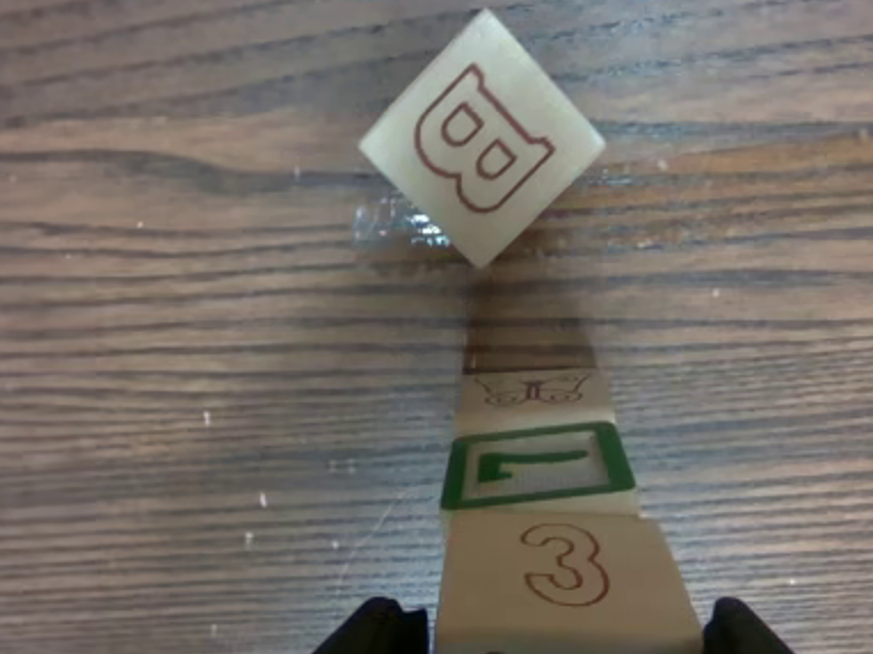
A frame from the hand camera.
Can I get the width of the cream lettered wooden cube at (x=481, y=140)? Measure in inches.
1.2 in
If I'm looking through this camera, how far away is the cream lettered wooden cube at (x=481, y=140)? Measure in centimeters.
12.1 cm
